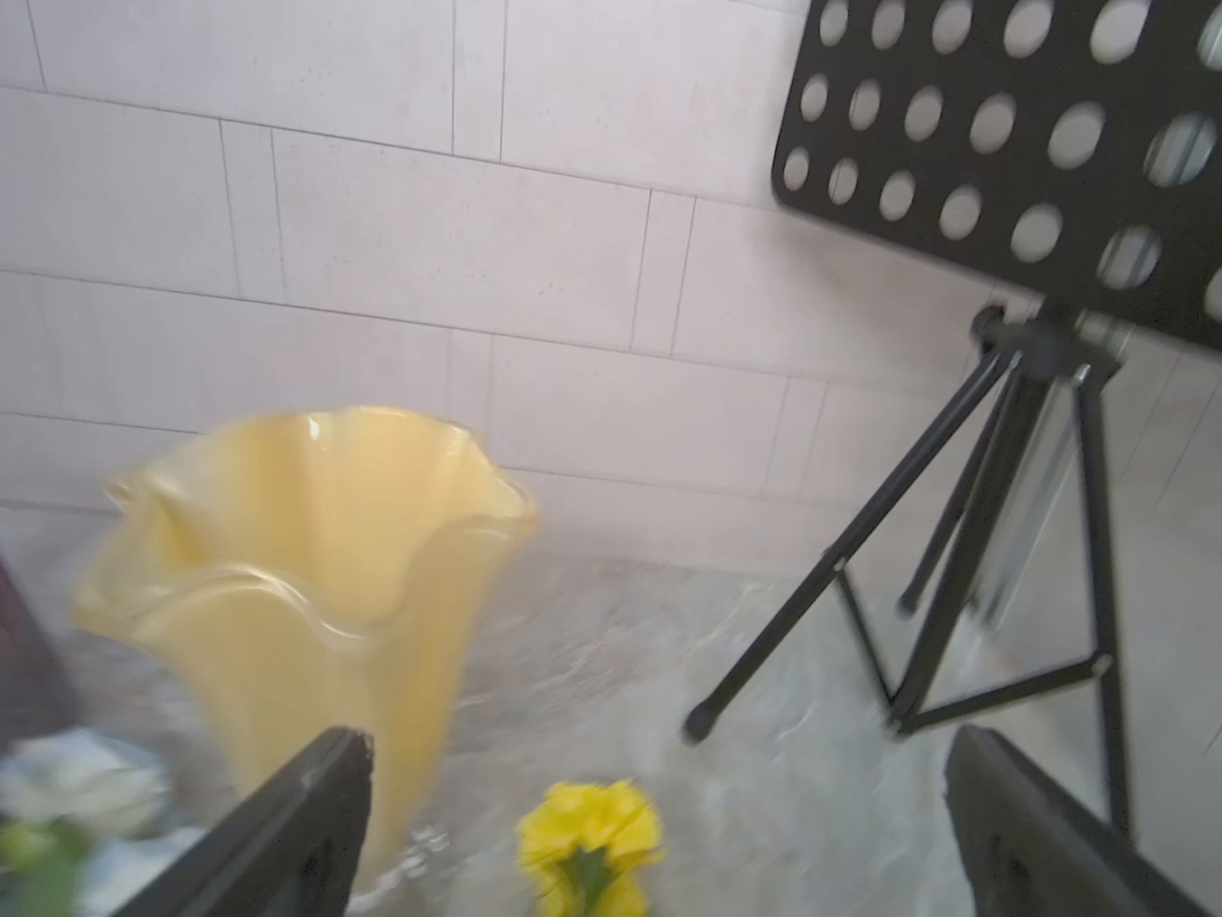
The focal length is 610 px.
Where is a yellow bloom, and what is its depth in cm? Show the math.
Pixel: (592, 842)
Edge pixels: (517, 848), (659, 848)
Size in the image = 659 − 517 = 142 px
Real size ≈ 7.8 cm
Distance from the camera = focal length × real size / size in the image = 610 × 7.8 / 142 = 33.5 cm
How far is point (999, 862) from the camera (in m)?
0.08
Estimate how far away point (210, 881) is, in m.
0.06
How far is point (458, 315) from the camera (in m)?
0.52
